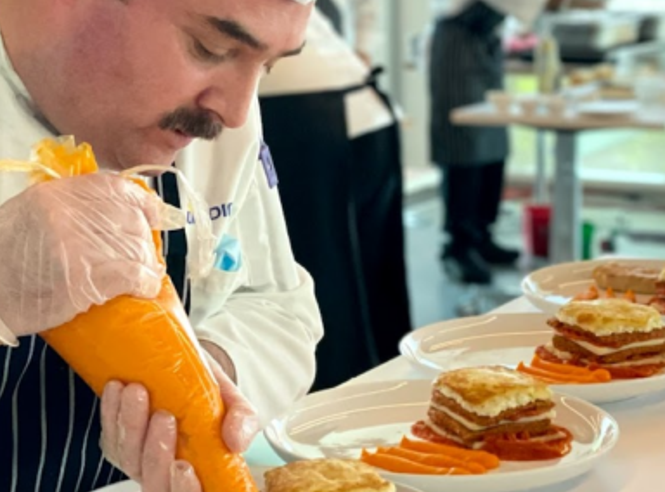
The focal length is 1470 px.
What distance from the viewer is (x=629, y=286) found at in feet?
8.03

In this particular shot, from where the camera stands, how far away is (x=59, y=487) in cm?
163

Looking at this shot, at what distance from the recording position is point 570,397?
6.07 ft

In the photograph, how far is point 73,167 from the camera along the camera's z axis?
1525 millimetres

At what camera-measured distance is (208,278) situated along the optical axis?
74.2 inches

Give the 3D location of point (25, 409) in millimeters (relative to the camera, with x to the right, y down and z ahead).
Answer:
(-338, 180, 1615)

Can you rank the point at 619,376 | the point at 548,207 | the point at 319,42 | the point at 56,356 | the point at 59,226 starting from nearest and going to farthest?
the point at 59,226 < the point at 56,356 < the point at 619,376 < the point at 319,42 < the point at 548,207

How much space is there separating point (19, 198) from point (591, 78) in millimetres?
5384

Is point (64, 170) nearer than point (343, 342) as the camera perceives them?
Yes

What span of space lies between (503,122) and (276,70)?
221 cm

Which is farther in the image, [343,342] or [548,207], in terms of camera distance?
[548,207]

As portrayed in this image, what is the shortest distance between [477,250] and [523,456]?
5.76 meters

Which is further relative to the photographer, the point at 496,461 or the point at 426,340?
the point at 426,340

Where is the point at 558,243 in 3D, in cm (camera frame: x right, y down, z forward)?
(95, -1, 620)

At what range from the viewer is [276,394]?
6.14 ft

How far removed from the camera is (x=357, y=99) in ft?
13.6

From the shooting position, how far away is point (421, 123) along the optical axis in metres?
9.75

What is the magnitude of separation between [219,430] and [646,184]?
26.1 feet

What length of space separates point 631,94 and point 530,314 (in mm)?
4129

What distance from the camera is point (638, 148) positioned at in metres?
9.21

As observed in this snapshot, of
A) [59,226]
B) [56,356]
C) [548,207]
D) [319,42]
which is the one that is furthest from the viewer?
[548,207]

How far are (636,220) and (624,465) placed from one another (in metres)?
7.08

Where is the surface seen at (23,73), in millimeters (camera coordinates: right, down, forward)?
(-348, -194, 1655)
